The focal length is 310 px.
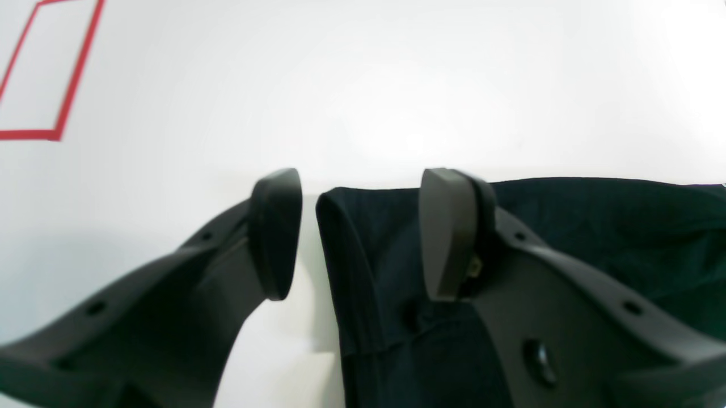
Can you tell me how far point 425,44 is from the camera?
315mm

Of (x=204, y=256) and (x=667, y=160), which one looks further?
(x=667, y=160)

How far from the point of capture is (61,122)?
0.834 feet

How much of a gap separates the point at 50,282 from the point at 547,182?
1.297ft

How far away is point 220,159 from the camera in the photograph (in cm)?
25.8

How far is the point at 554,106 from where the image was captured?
0.997 ft

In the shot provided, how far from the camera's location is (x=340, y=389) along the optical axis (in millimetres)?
215

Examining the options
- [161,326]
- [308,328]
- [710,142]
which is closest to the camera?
[161,326]

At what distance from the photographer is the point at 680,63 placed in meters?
0.336

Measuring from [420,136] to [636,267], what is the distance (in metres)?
0.211

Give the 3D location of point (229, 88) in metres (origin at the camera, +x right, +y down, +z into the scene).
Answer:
(-0.127, -0.108, 0.279)

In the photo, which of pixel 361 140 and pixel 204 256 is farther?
pixel 361 140

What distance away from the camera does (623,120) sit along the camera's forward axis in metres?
0.305

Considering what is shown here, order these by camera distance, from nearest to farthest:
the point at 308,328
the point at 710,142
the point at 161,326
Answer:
the point at 161,326 → the point at 308,328 → the point at 710,142

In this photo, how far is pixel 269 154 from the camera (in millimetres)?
263

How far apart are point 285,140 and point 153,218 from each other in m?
0.120

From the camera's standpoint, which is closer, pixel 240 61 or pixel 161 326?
pixel 161 326

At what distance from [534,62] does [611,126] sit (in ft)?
0.324

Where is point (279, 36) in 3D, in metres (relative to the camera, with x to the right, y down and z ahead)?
(-0.088, -0.168, 0.302)

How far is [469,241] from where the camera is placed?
0.277 feet

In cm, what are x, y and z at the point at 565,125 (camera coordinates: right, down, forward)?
(19.1, -8.0, 29.8)

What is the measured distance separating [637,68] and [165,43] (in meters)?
0.482

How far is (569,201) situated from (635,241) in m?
0.065
